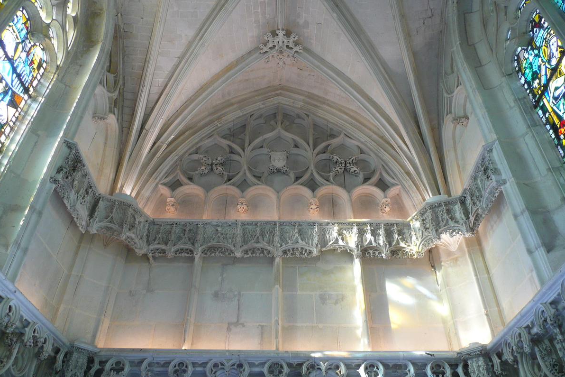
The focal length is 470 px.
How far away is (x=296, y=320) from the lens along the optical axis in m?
8.28

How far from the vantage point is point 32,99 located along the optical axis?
7.20m

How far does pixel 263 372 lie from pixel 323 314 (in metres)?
1.73

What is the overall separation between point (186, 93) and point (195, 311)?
193 inches

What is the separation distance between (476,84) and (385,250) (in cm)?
324

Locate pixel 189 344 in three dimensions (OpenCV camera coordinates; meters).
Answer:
(-1.54, 2.59, 7.86)

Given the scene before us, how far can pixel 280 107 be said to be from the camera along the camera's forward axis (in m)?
12.0

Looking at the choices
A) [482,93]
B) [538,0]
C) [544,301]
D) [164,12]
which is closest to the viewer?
[544,301]

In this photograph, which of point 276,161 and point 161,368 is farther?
point 276,161

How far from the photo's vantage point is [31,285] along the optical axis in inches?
261

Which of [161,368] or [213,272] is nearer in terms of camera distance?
[161,368]

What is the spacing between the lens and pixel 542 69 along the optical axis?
6903mm

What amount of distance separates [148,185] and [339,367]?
5.36 meters

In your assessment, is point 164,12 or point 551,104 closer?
point 551,104

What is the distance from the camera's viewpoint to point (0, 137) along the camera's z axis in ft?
21.0

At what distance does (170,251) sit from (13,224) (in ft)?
10.3

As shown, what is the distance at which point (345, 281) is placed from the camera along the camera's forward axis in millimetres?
8759

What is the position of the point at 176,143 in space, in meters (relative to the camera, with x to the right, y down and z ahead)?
(-2.42, -1.01, 10.79)

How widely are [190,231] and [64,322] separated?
8.66 ft

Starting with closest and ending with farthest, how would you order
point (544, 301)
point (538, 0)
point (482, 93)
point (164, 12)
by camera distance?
point (544, 301)
point (538, 0)
point (482, 93)
point (164, 12)

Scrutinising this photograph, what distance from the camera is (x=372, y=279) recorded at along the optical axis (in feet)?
28.8

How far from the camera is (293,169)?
10.9 meters

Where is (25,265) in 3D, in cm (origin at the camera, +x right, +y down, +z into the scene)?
(-351, 105, 648)
